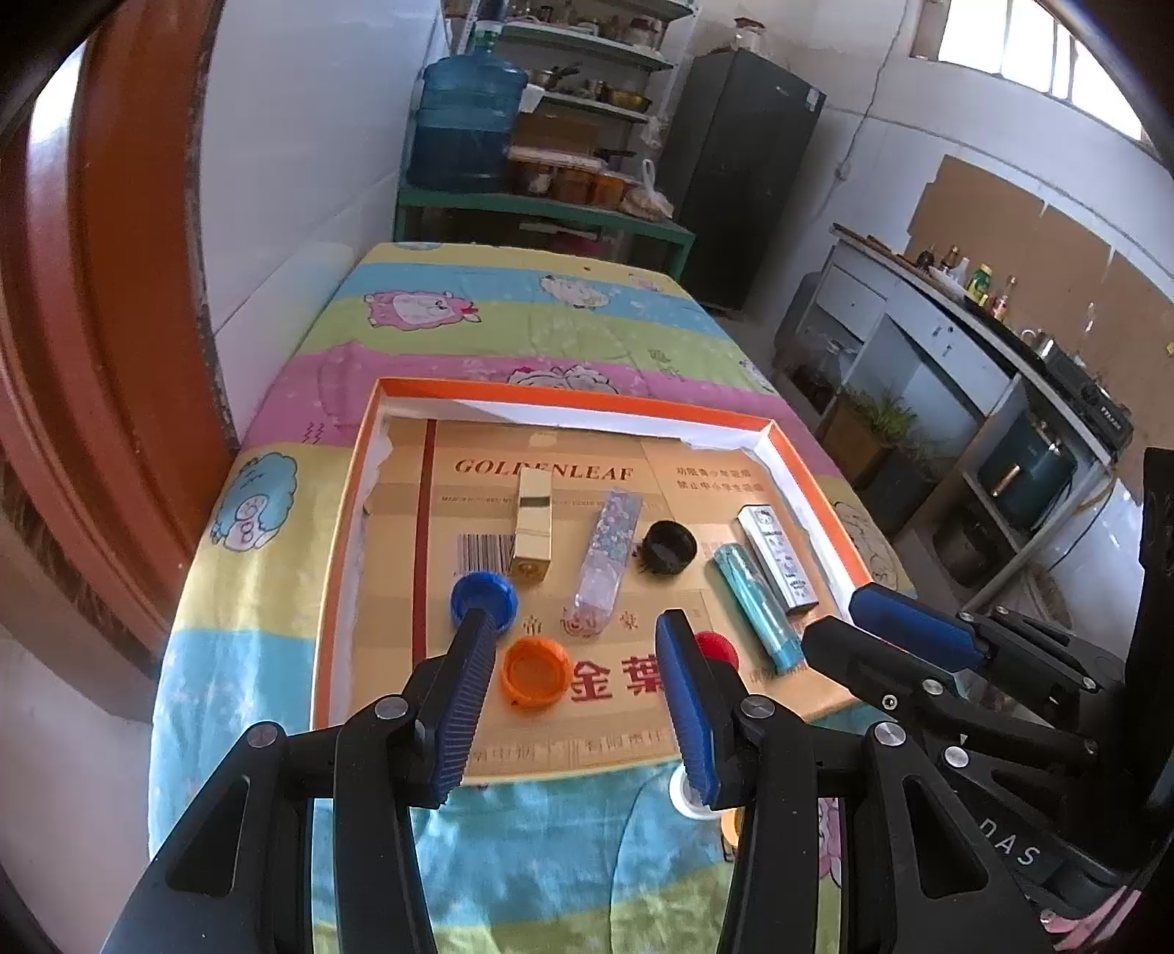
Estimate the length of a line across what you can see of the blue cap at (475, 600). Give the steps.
Real size ≈ 3.1 cm
Endpoints: (450, 595), (517, 609)
Apparent size = √((517 - 450)² + (609 - 595)²) = 68 px
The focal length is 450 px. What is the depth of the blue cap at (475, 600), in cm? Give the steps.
Depth = focal length × real size / apparent size = 450 × 3.1 / 68 = 20.5 cm
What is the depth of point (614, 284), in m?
0.59
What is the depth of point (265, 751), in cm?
5.7
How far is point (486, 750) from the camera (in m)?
0.16
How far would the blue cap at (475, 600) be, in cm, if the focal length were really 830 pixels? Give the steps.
Depth = focal length × real size / apparent size = 830 × 3.1 / 68 = 37.8 cm
